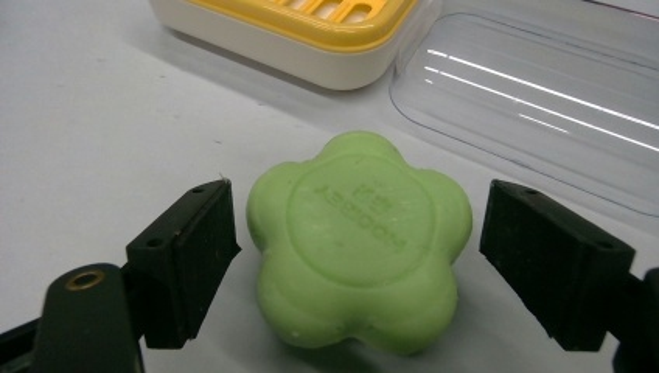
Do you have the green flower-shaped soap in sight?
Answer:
Yep
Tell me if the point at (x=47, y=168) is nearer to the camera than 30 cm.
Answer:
Yep
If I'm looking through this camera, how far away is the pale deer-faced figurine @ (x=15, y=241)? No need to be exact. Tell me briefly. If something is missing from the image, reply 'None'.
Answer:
None
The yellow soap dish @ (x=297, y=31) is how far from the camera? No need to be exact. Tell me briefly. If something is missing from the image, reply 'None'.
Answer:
The camera sees the yellow soap dish @ (x=297, y=31) at a depth of 13 cm.
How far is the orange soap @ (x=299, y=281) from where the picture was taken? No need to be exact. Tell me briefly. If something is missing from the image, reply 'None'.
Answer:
None
